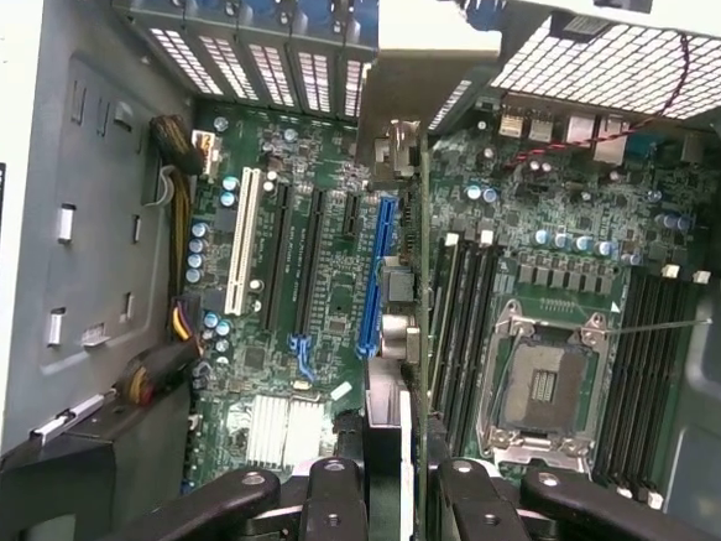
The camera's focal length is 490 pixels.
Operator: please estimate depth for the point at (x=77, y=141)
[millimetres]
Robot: 176 millimetres
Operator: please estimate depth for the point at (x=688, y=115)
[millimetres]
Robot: 260 millimetres
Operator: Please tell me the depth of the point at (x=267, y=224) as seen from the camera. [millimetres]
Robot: 295 millimetres
